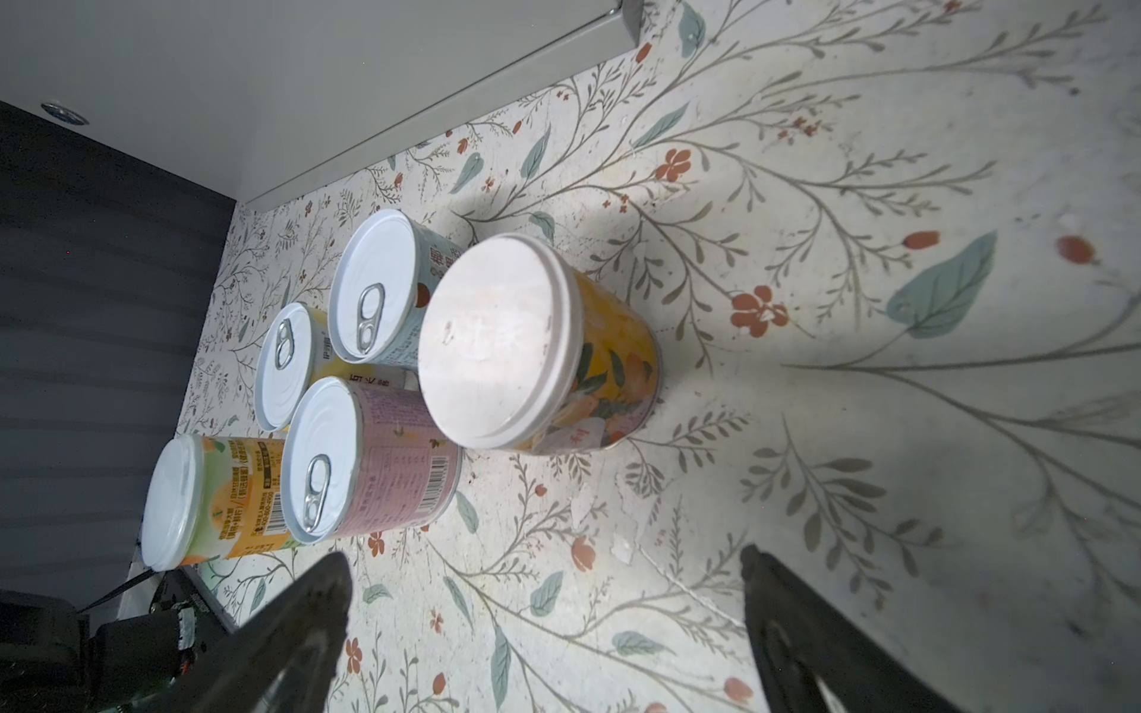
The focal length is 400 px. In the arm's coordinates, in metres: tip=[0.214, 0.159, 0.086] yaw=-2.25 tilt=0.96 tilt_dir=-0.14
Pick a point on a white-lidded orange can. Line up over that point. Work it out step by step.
White-lidded orange can: at (500, 339)
Spot straight below the gripper: (661, 540)
Error right in the picture ≈ -0.016 m
Error up in the picture ≈ 0.058 m
Picture right, in the arm's axes = (cos(yaw), sin(yaw)) = (cos(-2.25), sin(-2.25)) = (-0.628, -0.778)
Picture up, in the arm's axes = (-sin(yaw), cos(yaw)) = (0.778, -0.628)
Move = error right × picture right + error up × picture up = -0.016 × (-0.628, -0.778) + 0.058 × (0.778, -0.628) = (0.055, -0.024) m
Target = tip + move = (0.214, 0.159) + (0.055, -0.024) = (0.269, 0.135) m
Distance to move = √(0.055² + (-0.024)²) = 0.060 m
Lined up to begin with (within 0.02 m)? 0.060 ≥ 0.02, so no
